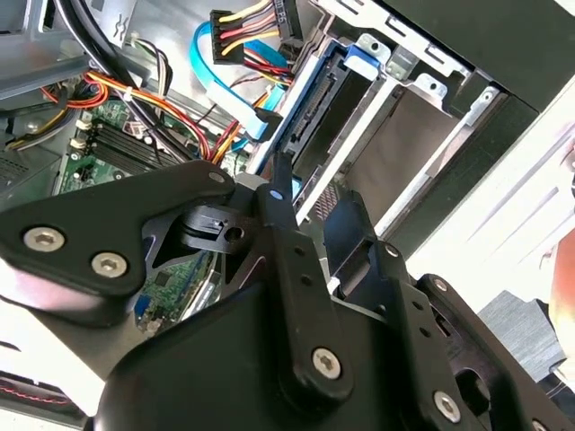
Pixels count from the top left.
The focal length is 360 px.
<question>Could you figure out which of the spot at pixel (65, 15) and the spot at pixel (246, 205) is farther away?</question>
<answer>spot at pixel (65, 15)</answer>
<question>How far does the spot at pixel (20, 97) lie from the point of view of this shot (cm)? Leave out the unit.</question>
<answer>31.3</answer>
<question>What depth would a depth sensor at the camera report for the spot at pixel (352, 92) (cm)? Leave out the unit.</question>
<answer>18.2</answer>
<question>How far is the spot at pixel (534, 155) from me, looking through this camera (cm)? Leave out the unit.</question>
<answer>35.8</answer>
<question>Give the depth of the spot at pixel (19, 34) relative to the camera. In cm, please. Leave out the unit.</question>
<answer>19.7</answer>
